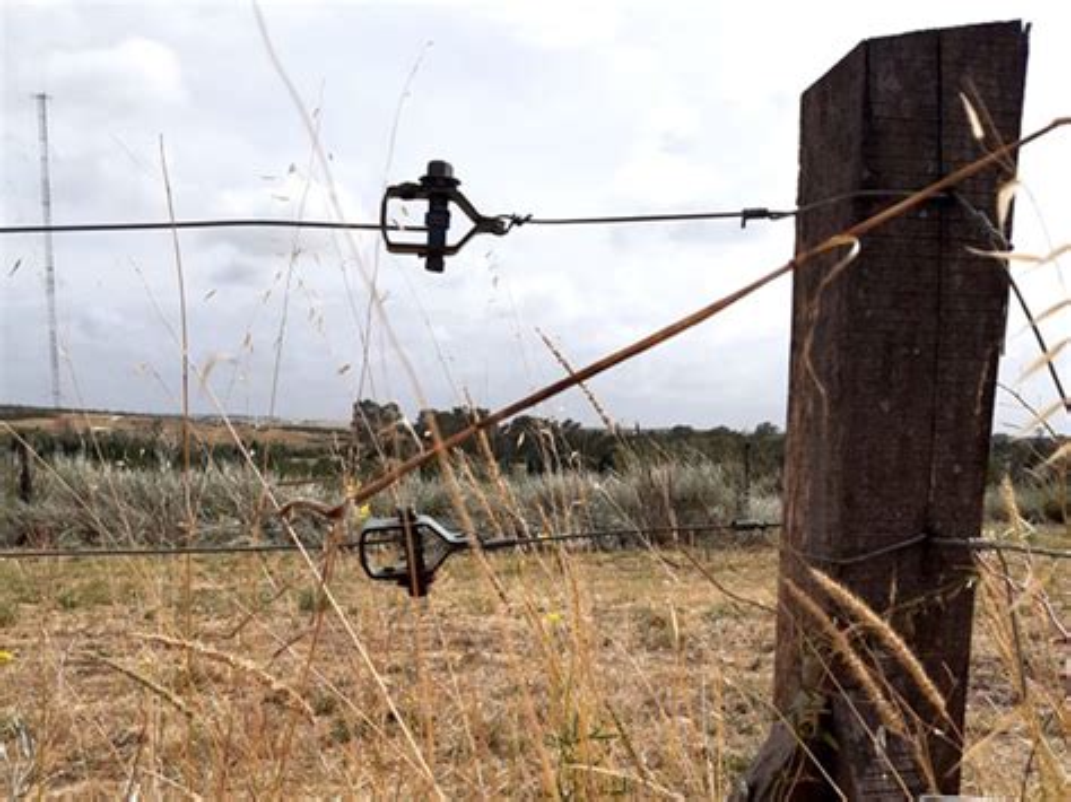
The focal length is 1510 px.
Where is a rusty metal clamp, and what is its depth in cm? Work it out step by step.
Pixel: (437, 215)
Opposite edges: (380, 206), (507, 231)
Apparent span = sqrt((507 - 380)^2 + (231 - 206)^2) = 129 px
Real span: about 10.5 cm
Depth = focal length * real span / apparent span = 1510 * 10.5 / 129 = 122.9 cm
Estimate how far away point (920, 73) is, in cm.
111.8
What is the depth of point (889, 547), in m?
1.135
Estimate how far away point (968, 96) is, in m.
1.118
